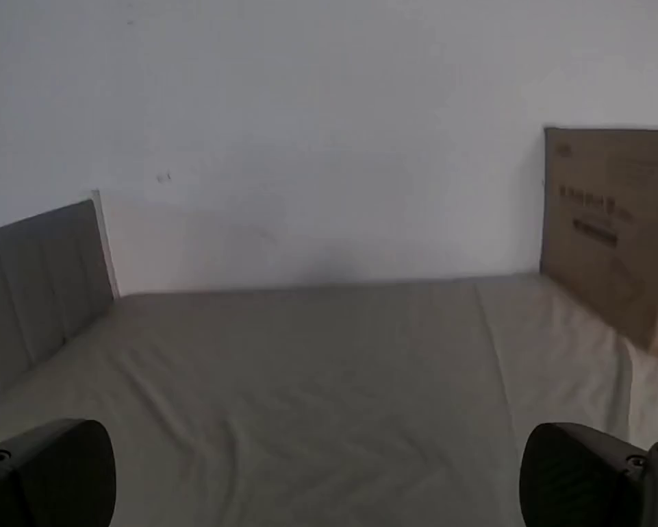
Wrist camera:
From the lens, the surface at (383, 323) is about 95.3 centimeters away.
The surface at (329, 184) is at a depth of 116.5 centimeters.
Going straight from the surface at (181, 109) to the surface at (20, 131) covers 68.3 centimeters.
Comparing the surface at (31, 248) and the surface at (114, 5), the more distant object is the surface at (114, 5).
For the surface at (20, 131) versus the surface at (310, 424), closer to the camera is the surface at (310, 424).
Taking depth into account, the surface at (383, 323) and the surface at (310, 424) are 39.5 centimeters apart.
